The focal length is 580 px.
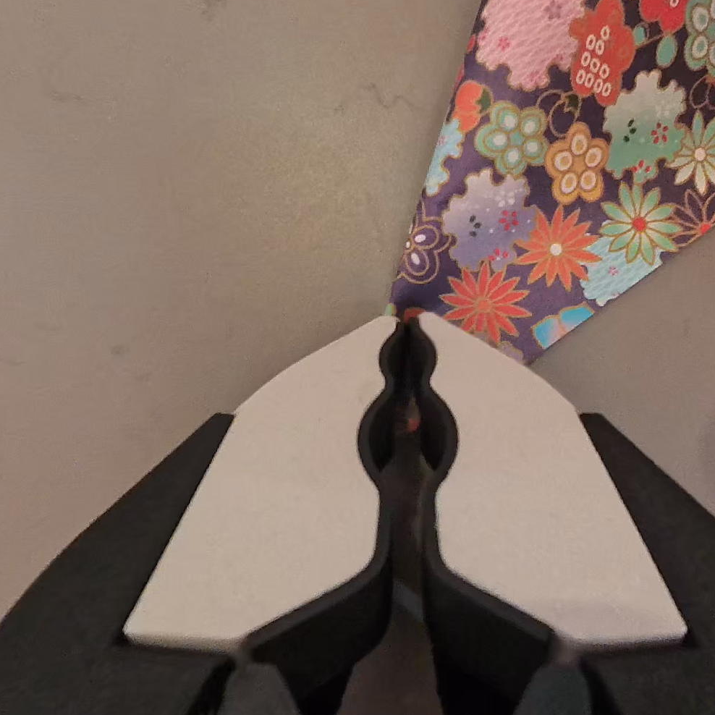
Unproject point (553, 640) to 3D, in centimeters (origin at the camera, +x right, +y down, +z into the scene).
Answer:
(2.2, 3.1, 6.0)

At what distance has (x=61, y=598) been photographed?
7.1 cm

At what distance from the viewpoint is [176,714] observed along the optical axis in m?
0.058

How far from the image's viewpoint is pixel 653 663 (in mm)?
57

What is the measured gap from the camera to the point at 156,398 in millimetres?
151

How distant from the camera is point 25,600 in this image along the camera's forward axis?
0.071 metres

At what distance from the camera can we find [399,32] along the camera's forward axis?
156 mm

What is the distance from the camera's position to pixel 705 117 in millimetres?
133

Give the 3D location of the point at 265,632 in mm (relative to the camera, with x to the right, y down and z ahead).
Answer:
(-9, 30, 64)

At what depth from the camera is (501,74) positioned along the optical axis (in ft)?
0.406

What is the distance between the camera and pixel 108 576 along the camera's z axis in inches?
2.85
